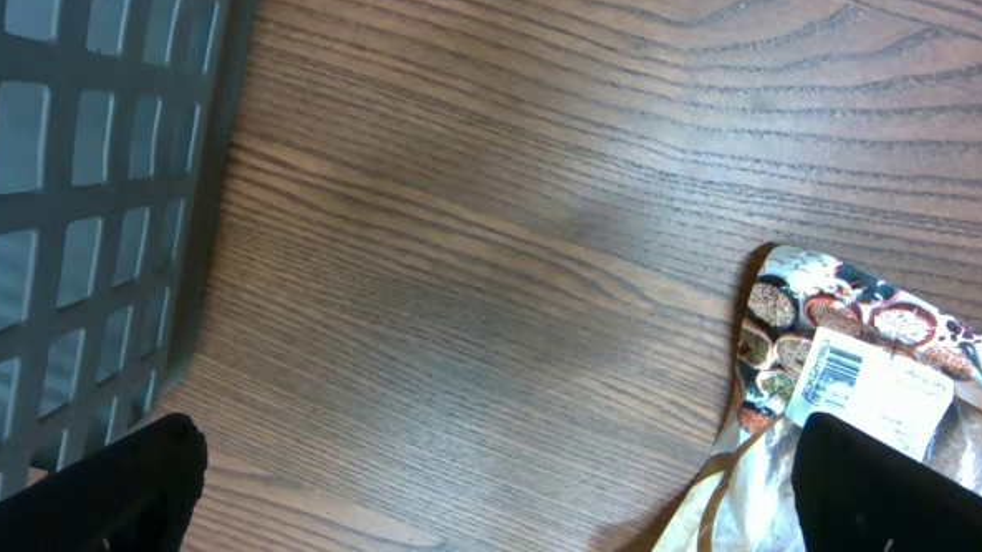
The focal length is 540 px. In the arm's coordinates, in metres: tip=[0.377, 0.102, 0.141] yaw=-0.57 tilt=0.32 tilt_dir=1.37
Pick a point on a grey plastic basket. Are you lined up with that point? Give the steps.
Grey plastic basket: at (100, 37)
Where the gripper would land: (527, 280)
Offset right in the image ≈ -0.113 m
Offset up in the image ≈ 0.083 m
Image right, in the arm's axes = (cos(yaw), sin(yaw)) = (cos(-0.57), sin(-0.57)) = (0.842, -0.540)
Image up, in the arm's axes = (-sin(yaw), cos(yaw)) = (0.540, 0.842)
Move = offset right × image right + offset up × image up = -0.113 × (0.842, -0.540) + 0.083 × (0.540, 0.842) = (-0.050, 0.131) m
Goal = tip + move = (0.377, 0.102) + (-0.050, 0.131) = (0.327, 0.233) m
Length of the move = √((-0.050)² + 0.131²) = 0.140 m
Lined up (within 0.02 m)? 0.140 ≥ 0.02, so no
